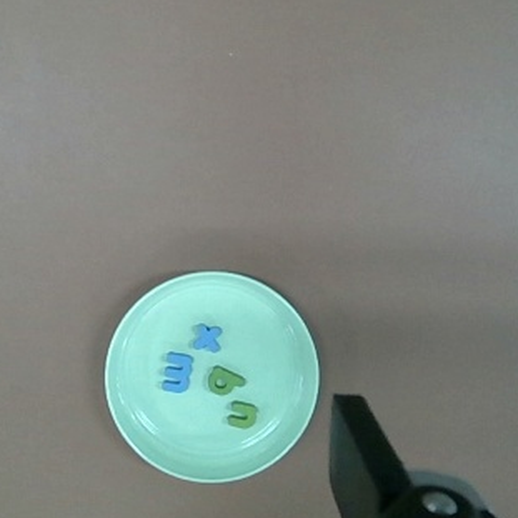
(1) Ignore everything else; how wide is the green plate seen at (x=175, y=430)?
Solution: 201 mm
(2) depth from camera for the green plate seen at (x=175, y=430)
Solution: 625 mm
